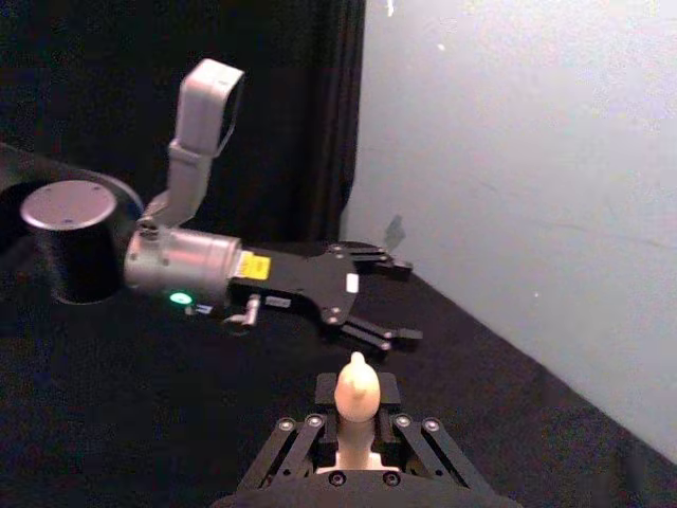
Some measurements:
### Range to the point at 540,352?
Approx. 50.2 centimeters.

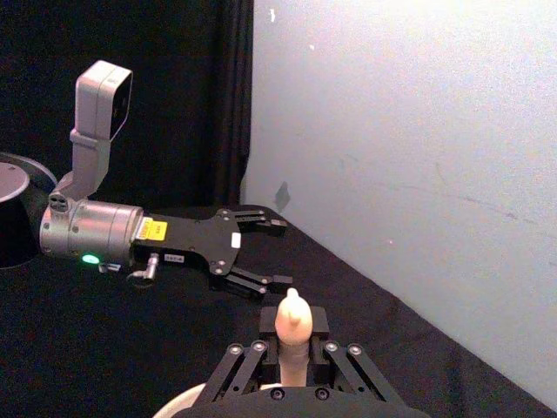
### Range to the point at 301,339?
Approx. 14.0 centimeters.

